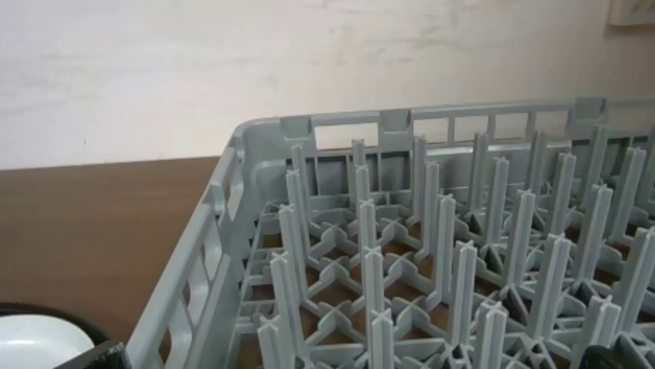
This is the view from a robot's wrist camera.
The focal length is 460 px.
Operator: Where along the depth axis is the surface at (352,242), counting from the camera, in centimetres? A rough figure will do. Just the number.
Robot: 40
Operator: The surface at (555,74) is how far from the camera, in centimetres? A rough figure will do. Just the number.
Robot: 58
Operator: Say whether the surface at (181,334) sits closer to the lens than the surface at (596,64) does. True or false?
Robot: true
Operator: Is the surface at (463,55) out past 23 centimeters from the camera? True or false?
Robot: true
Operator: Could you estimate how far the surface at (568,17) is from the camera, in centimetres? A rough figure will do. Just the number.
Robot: 55
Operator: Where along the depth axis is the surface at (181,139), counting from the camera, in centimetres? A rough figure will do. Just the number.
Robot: 63
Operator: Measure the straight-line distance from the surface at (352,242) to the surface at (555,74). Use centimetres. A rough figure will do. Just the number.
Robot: 38
